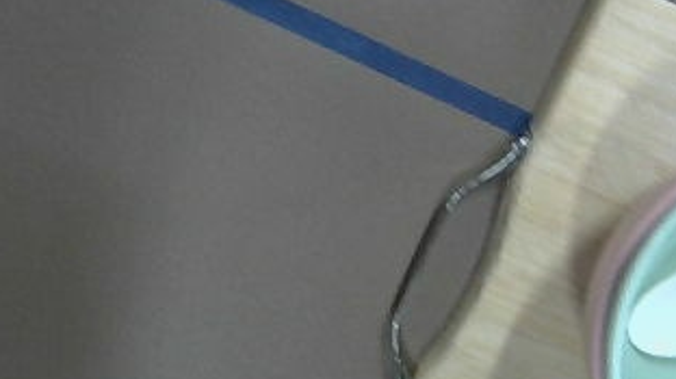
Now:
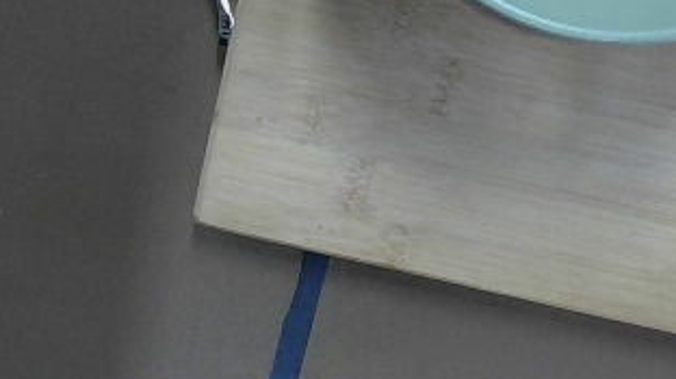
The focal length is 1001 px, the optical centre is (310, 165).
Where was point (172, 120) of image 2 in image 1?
out of view
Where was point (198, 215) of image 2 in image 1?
out of view
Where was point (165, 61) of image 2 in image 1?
out of view
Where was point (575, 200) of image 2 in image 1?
out of view
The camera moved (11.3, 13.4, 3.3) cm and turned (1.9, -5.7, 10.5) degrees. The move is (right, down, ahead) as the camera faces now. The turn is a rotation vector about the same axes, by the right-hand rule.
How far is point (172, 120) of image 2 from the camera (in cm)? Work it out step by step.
In image 1: out of view, so can't triangulate
Estimated depth ≈ 33.6 cm
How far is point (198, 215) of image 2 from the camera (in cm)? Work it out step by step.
In image 1: out of view, so can't triangulate
Estimated depth ≈ 33.0 cm
